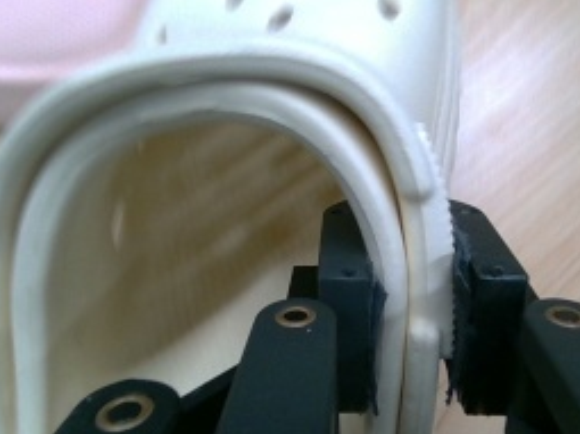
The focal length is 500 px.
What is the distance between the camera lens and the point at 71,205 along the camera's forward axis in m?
0.094

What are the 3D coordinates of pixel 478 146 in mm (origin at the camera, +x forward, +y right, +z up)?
(180, 71, 27)

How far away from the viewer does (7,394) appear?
10.2 cm

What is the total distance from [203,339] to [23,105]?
4.34 inches

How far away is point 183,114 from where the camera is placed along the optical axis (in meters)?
0.085

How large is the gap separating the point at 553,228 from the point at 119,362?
15.4cm

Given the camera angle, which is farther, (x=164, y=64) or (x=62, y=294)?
(x=62, y=294)

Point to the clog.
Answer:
(324, 39)

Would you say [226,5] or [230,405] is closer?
[230,405]

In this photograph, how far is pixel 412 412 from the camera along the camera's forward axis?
8.3 centimetres

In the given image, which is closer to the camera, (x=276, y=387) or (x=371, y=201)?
(x=276, y=387)

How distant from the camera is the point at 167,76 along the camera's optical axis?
83mm

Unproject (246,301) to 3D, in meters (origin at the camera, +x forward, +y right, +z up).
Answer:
(0.169, -0.014, -0.028)

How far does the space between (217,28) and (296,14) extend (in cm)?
1.7

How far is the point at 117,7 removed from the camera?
8.12 inches

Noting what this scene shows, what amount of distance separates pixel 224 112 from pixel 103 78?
0.75 inches

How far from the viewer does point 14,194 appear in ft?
0.298

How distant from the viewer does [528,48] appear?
0.191 metres
